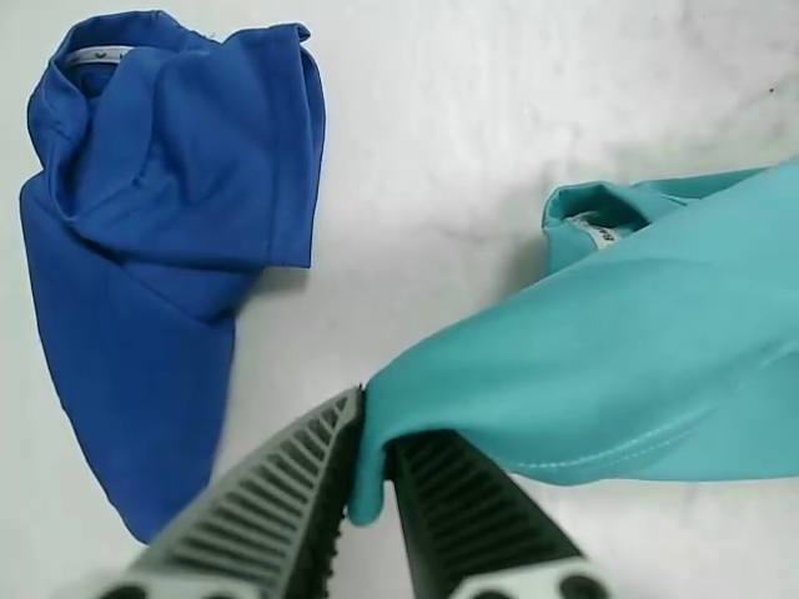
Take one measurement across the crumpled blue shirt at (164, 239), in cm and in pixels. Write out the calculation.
Actual span: about 23.2 cm
Opposite edges: (138, 537), (184, 28)
Span in pixels = sqrt((184 - 138)^2 + (537 - 28)^2) = 511 px
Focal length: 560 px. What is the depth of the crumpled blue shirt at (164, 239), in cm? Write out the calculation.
Depth = focal length * actual span / span in pixels = 560 * 23.2 / 511 = 25.4 cm
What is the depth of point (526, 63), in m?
0.228
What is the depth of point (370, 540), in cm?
25.0
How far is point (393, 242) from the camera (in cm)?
24.8
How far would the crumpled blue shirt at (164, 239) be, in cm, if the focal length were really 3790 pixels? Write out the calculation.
Depth = focal length * actual span / span in pixels = 3790 * 23.2 / 511 = 172.1 cm
